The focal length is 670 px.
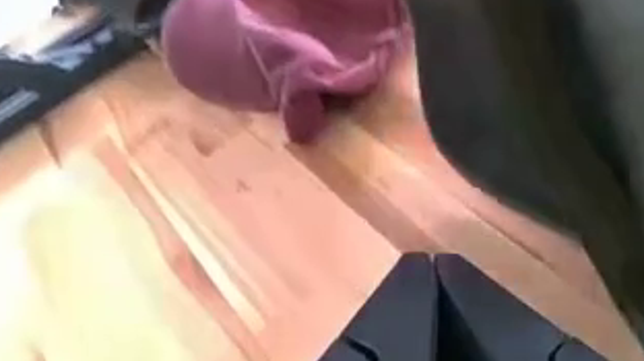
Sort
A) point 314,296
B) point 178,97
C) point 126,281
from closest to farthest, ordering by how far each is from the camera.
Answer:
point 314,296 → point 126,281 → point 178,97

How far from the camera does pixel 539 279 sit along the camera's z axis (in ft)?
1.078

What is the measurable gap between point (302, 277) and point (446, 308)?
0.303 meters

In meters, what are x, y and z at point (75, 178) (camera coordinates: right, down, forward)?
(-0.188, -0.002, 0.531)

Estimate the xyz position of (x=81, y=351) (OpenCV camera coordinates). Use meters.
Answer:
(-0.140, 0.101, 0.407)

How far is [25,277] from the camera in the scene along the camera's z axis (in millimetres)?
471

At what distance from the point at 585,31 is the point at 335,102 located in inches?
12.40

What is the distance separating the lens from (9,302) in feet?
1.512

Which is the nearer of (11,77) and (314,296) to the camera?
(314,296)

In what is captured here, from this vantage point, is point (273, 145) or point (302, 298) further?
point (273, 145)

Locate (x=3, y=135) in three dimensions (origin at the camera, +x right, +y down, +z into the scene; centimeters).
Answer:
(-27.8, -4.0, 60.8)

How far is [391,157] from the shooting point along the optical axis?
0.423m

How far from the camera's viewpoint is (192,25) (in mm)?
524

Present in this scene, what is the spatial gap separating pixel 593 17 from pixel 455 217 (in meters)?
0.222

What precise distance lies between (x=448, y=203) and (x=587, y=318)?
0.106 meters

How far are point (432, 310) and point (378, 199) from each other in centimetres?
32.3

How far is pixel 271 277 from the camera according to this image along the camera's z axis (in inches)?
15.46

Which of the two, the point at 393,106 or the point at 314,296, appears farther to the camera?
the point at 393,106

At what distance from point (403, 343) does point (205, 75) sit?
464 mm

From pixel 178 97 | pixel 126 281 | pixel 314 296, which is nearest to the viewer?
pixel 314 296

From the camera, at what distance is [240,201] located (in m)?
0.446

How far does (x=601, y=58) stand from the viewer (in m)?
0.162

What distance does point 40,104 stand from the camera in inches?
23.94
